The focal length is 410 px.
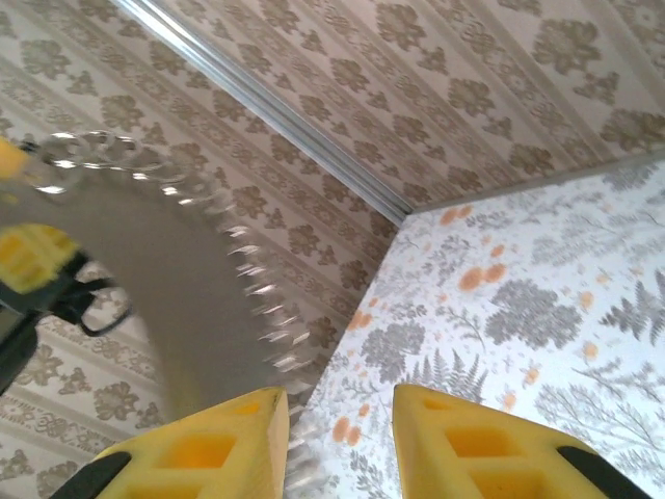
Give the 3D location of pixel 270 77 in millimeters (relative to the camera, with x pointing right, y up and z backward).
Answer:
(-121, 319, -751)

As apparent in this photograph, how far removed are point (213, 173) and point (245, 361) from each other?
0.69m

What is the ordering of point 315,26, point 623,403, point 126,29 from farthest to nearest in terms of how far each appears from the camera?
point 126,29
point 315,26
point 623,403

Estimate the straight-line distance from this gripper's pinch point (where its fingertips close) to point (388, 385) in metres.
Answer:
0.54

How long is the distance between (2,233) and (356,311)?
2.304 feet

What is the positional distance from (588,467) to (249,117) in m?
0.83

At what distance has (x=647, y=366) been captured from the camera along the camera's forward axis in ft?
1.11

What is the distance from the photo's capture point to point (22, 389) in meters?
0.64

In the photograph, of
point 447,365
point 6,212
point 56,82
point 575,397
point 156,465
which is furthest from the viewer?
point 56,82

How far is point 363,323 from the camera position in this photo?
0.77 metres

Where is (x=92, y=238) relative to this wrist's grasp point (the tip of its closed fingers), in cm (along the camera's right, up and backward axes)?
(-8.4, 3.9, -4.3)

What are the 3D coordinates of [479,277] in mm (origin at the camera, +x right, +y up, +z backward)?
(204, -40, -575)

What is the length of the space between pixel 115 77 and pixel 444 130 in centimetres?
57.9

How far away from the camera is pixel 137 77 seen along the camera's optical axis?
728mm

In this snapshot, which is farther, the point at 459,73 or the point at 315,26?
the point at 315,26

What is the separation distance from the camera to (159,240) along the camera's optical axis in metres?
0.14

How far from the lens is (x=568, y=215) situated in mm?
503

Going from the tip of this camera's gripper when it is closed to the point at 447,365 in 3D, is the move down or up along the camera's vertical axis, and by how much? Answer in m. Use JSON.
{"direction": "down", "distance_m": 0.115}

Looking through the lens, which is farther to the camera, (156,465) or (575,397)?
(575,397)

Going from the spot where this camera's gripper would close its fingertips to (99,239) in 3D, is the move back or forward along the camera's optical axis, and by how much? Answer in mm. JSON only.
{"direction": "forward", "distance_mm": 44}

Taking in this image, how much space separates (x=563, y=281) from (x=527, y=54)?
0.26 metres

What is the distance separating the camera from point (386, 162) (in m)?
0.81

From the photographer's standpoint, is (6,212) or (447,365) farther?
(447,365)

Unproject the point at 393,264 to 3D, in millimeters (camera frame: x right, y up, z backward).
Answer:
(114, -30, -805)

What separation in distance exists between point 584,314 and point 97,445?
29.62 inches

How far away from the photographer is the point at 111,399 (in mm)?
686

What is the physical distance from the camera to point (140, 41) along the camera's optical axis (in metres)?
0.73
